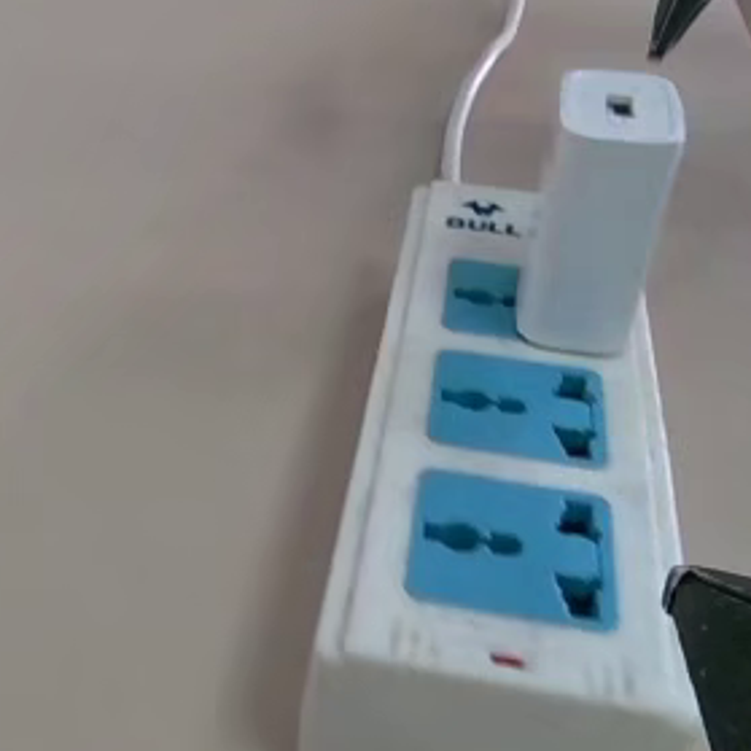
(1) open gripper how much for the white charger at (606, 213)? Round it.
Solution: 0.02 m
